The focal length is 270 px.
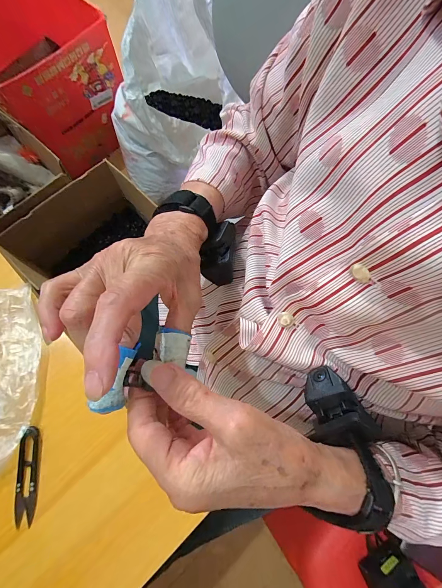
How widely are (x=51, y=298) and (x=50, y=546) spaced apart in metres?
0.32

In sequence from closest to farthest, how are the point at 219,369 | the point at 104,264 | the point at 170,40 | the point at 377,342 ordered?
the point at 104,264, the point at 377,342, the point at 219,369, the point at 170,40

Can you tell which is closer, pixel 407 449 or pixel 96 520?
pixel 407 449

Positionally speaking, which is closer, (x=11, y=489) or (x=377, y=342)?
(x=377, y=342)

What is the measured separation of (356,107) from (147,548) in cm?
45.4

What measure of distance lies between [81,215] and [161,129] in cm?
48.5

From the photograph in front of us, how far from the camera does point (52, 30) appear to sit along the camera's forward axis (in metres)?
0.78

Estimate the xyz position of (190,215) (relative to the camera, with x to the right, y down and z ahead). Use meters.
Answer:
(-0.027, -0.068, 0.231)

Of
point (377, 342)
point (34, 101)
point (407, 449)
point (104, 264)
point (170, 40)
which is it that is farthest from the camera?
point (34, 101)

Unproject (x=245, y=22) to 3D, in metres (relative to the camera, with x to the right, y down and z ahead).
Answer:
(0.030, -0.335, 0.332)

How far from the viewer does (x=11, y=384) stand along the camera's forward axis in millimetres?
323

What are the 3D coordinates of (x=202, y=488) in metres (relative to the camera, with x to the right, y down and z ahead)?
(-0.009, 0.097, 0.133)

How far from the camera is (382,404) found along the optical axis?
0.22 metres

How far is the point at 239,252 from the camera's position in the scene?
0.28 metres

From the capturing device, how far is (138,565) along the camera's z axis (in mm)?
290

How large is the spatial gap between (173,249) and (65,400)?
26.9 centimetres

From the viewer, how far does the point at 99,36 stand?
2.356 feet

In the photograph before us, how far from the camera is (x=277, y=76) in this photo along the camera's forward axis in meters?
0.24

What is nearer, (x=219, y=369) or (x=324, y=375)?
(x=324, y=375)

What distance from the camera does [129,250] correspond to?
160 millimetres

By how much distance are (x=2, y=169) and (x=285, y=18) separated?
0.84 m

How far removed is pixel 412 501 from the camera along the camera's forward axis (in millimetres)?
179

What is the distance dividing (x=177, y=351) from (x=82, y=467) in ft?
0.85
